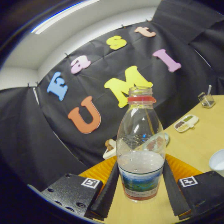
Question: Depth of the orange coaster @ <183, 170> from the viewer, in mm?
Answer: 67

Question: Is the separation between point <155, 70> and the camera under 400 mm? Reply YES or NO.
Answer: NO

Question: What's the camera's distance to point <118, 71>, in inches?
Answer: 34.0

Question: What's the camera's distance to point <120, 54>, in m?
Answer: 0.857

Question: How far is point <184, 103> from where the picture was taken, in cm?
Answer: 71.4

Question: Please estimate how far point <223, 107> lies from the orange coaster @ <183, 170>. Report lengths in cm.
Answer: 64.1

